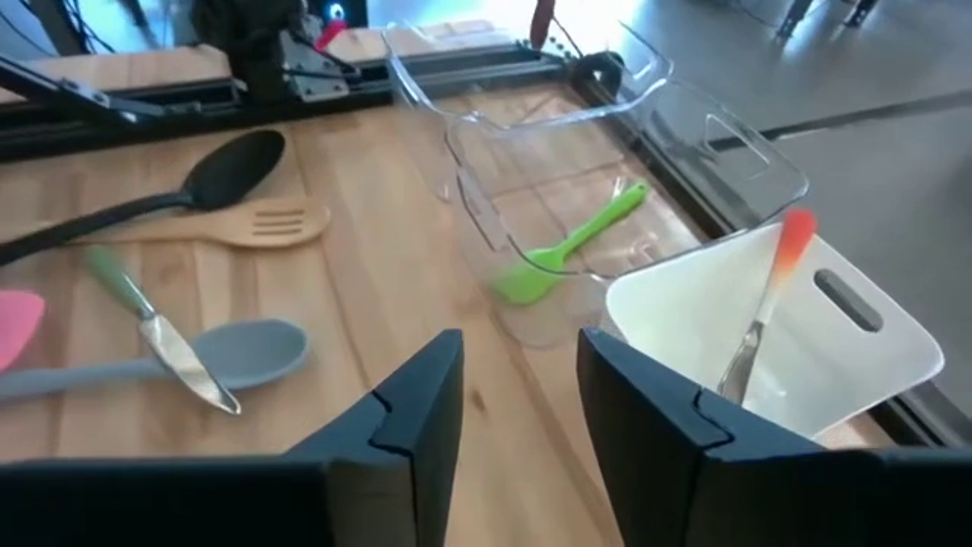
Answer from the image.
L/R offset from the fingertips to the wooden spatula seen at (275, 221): left: 8 inches
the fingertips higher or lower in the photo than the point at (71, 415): higher
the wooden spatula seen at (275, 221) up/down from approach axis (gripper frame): down: 2 inches
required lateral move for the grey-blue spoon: left
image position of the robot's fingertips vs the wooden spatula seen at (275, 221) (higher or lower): lower
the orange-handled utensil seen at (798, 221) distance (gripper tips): 14 inches
